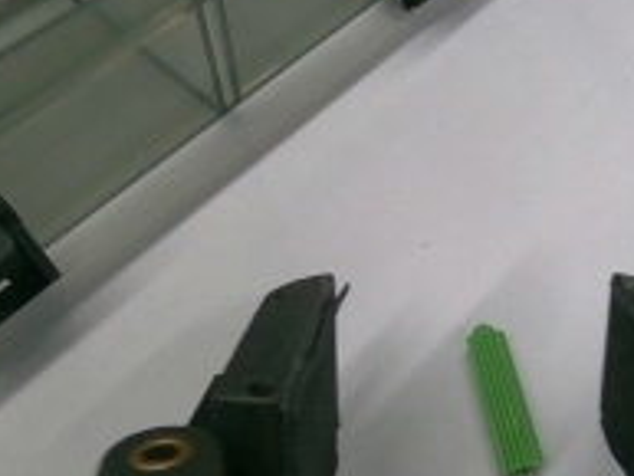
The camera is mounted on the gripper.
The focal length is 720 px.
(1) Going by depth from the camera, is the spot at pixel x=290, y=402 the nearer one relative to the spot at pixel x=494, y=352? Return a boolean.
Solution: true
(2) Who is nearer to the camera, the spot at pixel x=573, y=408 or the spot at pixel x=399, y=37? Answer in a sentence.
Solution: Of the spot at pixel x=573, y=408 and the spot at pixel x=399, y=37, the one in front from the camera's view is the spot at pixel x=573, y=408.
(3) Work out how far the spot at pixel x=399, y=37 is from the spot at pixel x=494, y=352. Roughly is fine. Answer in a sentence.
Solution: The real-world distance between the spot at pixel x=399, y=37 and the spot at pixel x=494, y=352 is approximately 8 cm.
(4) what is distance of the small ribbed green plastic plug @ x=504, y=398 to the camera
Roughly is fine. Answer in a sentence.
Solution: The distance between the lens and the small ribbed green plastic plug @ x=504, y=398 is 11 cm.
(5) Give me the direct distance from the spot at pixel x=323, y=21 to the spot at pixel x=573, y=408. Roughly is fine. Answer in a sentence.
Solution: The segment joining the spot at pixel x=323, y=21 and the spot at pixel x=573, y=408 has a length of 9 cm.
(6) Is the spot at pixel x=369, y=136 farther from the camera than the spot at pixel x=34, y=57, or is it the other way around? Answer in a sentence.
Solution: Of the spot at pixel x=369, y=136 and the spot at pixel x=34, y=57, the one with the larger depth is the spot at pixel x=369, y=136.
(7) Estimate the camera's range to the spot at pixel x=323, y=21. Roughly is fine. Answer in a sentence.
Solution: The photo places the spot at pixel x=323, y=21 at a depth of 15 cm.
